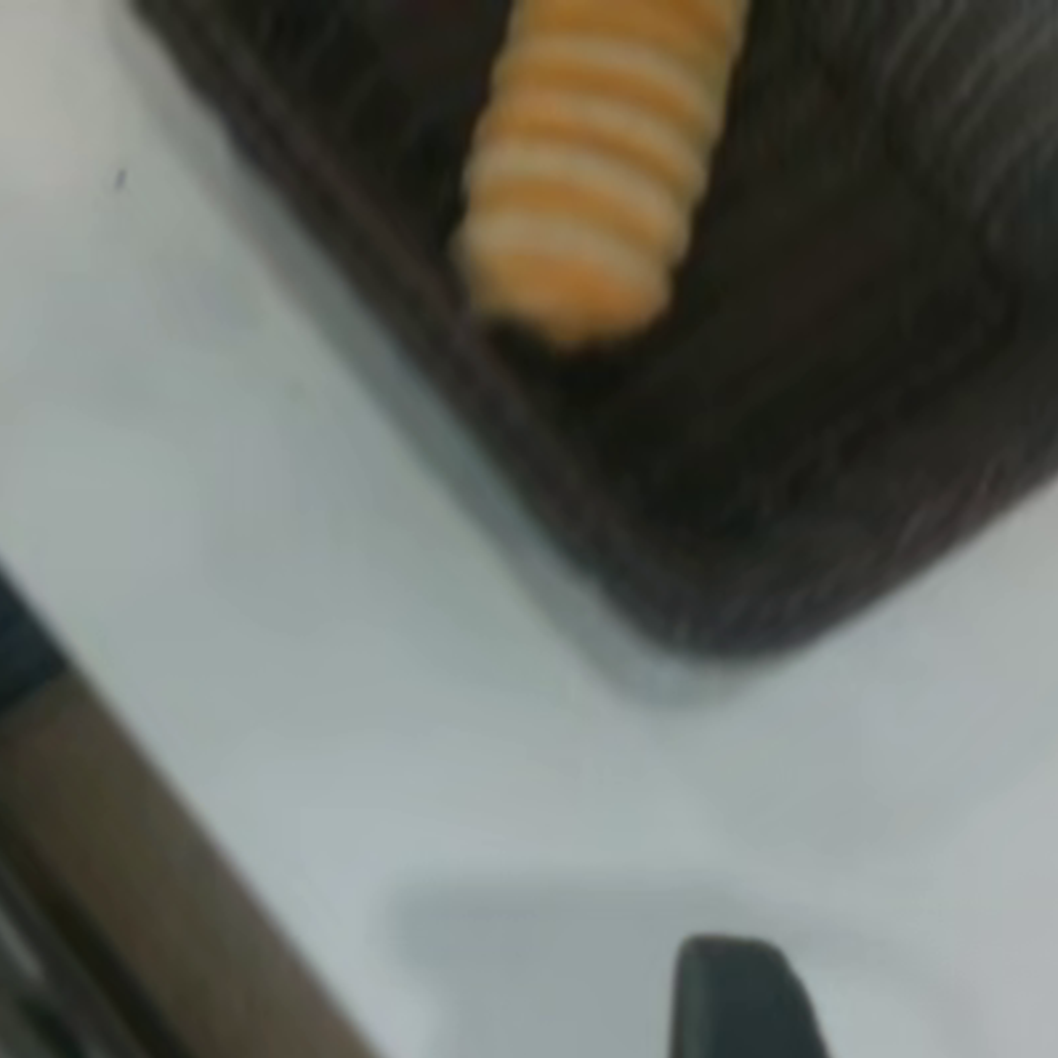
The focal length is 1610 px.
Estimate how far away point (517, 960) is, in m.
0.453
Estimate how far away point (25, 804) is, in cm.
137.7
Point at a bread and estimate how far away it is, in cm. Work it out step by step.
Position in the image: (602, 126)
Edges: (480, 125), (703, 187)
Apparent span = sqrt((703 - 480)**2 + (187 - 125)**2) = 231 px
Real span ~ 6.2 cm
Depth = focal length * real span / apparent span = 1610 * 6.2 / 231 = 43.2 cm
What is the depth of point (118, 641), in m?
0.471
